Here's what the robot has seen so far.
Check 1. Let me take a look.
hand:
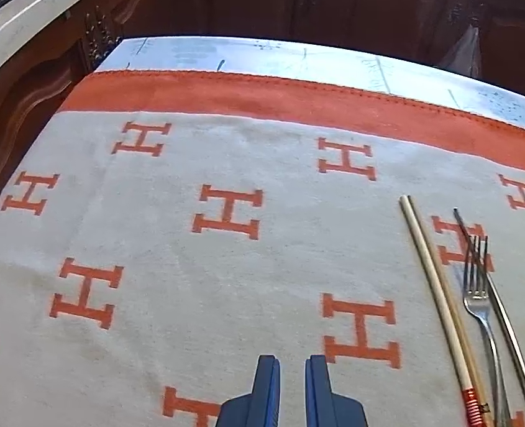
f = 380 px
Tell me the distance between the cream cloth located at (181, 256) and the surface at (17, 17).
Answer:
The cream cloth located at (181, 256) and the surface at (17, 17) are 0.342 meters apart.
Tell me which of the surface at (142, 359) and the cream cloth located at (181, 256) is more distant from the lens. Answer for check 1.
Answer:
Seen from the camera, of the surface at (142, 359) and the cream cloth located at (181, 256) the further one is the cream cloth located at (181, 256).
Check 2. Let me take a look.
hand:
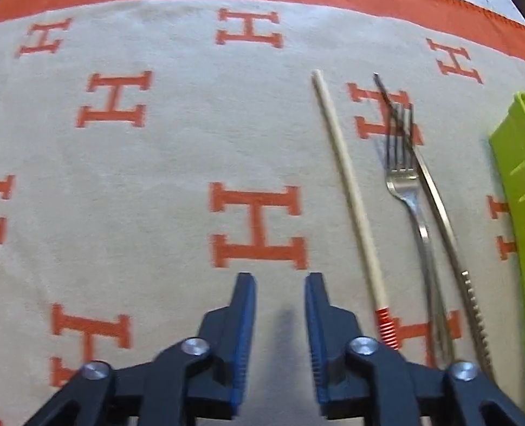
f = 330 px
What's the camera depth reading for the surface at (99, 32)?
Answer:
From the lens, the surface at (99, 32) is about 0.206 meters away.
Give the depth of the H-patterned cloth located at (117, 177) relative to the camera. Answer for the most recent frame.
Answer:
The distance from the camera to the H-patterned cloth located at (117, 177) comes out to 0.170 meters.
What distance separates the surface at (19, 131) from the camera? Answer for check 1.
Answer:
Relative to the camera, the surface at (19, 131) sits at a depth of 0.399 meters.
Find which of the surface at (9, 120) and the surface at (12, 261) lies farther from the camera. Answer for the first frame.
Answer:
In terms of distance to the camera, between the surface at (9, 120) and the surface at (12, 261) the larger belongs to the surface at (9, 120).
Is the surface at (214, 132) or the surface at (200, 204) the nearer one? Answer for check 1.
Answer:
Between the surface at (200, 204) and the surface at (214, 132), the nearer to the camera turns out to be the surface at (200, 204).
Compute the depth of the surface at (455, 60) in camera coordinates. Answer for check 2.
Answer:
From the lens, the surface at (455, 60) is about 0.227 meters away.
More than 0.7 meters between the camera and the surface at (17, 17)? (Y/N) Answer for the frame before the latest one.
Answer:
N
